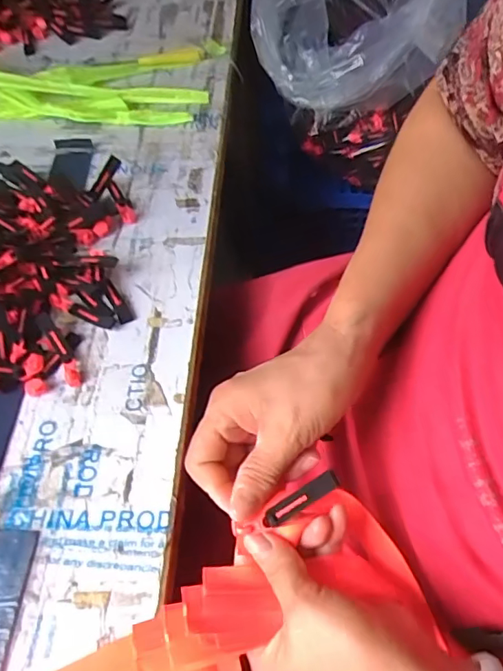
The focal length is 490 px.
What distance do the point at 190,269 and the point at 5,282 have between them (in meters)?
0.154

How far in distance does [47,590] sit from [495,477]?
0.288m

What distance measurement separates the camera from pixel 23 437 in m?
0.387

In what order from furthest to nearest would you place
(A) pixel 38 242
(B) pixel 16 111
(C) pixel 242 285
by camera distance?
1. (B) pixel 16 111
2. (C) pixel 242 285
3. (A) pixel 38 242

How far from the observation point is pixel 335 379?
27.9 cm

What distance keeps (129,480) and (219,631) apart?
14.6cm

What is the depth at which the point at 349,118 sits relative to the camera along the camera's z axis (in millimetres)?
689

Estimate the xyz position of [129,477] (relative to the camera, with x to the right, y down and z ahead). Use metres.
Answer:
(-0.087, 0.106, 0.361)

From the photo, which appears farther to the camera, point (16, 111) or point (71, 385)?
point (16, 111)

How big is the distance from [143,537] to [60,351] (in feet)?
0.561

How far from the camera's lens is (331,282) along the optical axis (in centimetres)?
45.0

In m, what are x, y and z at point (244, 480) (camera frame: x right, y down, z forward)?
(-0.003, 0.086, 0.282)

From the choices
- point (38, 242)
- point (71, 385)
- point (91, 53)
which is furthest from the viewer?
point (91, 53)

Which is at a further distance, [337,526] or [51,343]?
[51,343]

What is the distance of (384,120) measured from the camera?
0.684 m

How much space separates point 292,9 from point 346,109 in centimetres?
13.0

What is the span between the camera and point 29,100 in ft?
1.982

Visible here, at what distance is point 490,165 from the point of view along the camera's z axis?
13.56 inches

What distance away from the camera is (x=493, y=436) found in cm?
24.4

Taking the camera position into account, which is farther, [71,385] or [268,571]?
[71,385]

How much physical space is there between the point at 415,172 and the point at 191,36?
0.490m

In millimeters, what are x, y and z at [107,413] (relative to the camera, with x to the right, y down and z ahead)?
(-109, 64, 394)

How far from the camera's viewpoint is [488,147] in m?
0.329
